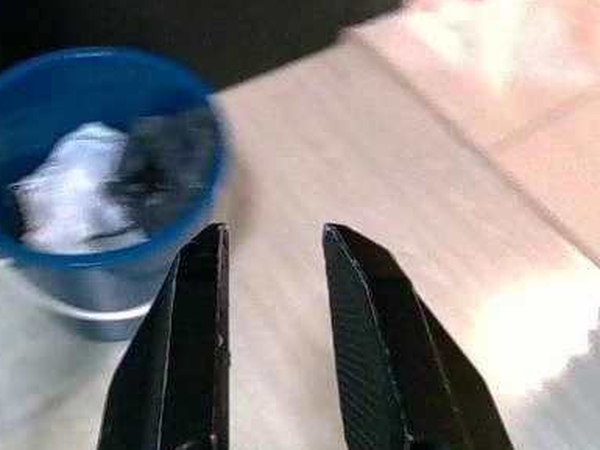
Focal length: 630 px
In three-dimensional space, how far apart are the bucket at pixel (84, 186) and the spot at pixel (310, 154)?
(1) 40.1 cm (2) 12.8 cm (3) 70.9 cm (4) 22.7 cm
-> 1
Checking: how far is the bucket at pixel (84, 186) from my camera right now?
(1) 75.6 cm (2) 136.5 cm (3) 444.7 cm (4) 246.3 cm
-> 1
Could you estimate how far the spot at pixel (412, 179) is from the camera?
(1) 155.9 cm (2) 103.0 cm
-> 2
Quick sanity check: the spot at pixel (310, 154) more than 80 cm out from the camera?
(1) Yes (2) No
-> 1
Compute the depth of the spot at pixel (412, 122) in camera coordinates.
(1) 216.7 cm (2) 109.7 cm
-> 2
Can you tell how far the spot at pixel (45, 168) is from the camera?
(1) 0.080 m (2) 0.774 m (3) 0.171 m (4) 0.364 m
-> 2
